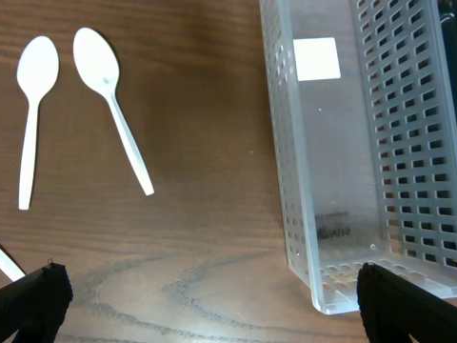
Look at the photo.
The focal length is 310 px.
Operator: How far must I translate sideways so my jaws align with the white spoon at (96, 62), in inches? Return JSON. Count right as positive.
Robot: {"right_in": -4.4}
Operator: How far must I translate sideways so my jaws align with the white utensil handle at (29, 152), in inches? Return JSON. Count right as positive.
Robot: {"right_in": -6.8}
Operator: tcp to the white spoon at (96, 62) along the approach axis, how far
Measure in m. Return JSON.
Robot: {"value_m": 0.249}
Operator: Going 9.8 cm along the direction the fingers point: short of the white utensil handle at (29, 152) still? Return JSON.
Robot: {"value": true}
